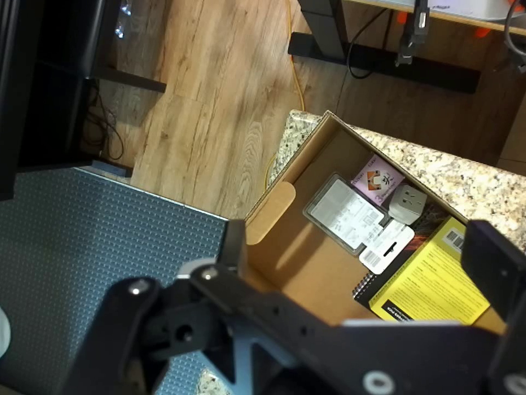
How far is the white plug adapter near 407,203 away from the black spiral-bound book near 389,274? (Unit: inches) It comes to 5.2 inches.
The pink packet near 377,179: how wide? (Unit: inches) 2.4 inches wide.
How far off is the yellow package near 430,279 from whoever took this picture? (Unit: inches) The depth is 26.4 inches.
